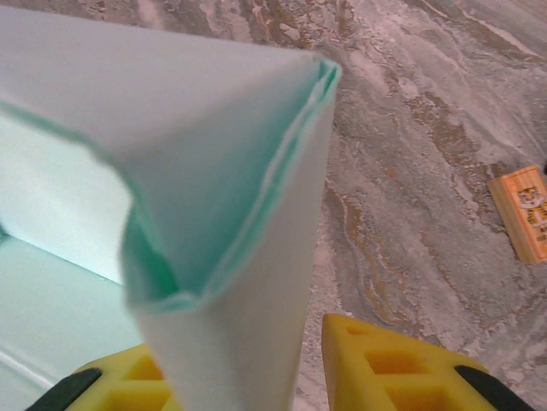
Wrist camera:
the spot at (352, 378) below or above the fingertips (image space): below
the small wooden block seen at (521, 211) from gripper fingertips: 0.204 m
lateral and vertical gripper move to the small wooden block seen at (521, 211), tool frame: 0.161 m right / 0.024 m down
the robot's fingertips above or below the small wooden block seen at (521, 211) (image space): below
